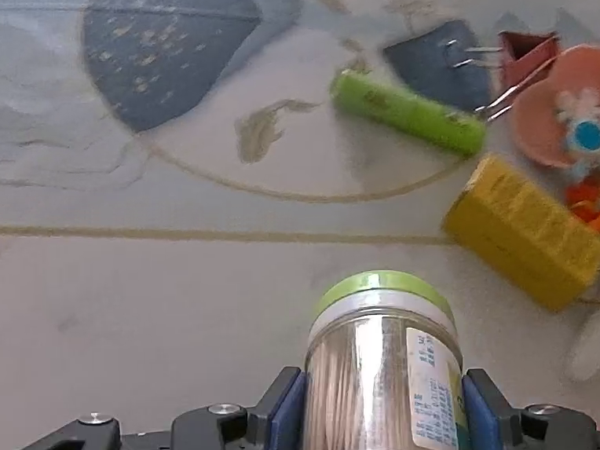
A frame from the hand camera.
Along the viewing direction, how far away is the green tube at (356, 94)? Tell me briefly.
Answer: The range from the camera to the green tube at (356, 94) is 0.285 m.
Give me the range from the camera to the yellow box at (505, 218). Tell me briefly.
Answer: The yellow box at (505, 218) is at a depth of 0.249 m.
gripper aperture needed for the yellow box at (505, 218)? Tell me briefly.
Answer: The real-world width of the yellow box at (505, 218) is close to 0.042 m.
Length of the yellow box at (505, 218)? Tell me briefly.
Answer: End to end, the yellow box at (505, 218) spans about 0.070 m.
